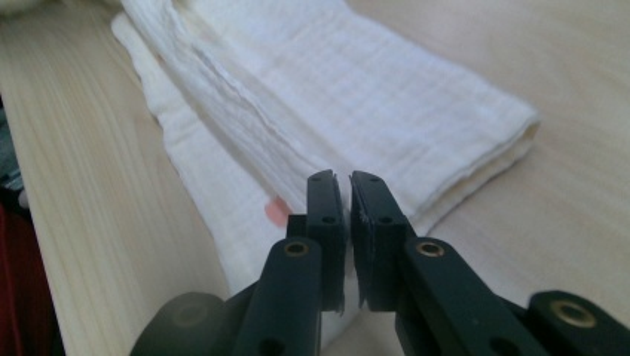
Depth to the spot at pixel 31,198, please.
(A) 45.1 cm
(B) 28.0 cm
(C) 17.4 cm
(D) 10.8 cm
(C) 17.4 cm
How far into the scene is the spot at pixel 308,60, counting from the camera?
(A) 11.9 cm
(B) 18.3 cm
(B) 18.3 cm
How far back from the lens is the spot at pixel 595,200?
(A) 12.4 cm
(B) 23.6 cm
(A) 12.4 cm
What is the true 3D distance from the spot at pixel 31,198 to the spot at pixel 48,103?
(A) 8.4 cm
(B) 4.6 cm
(A) 8.4 cm
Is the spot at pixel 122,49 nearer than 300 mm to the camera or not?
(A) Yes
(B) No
(A) Yes
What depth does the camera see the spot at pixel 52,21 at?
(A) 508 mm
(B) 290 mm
(B) 290 mm
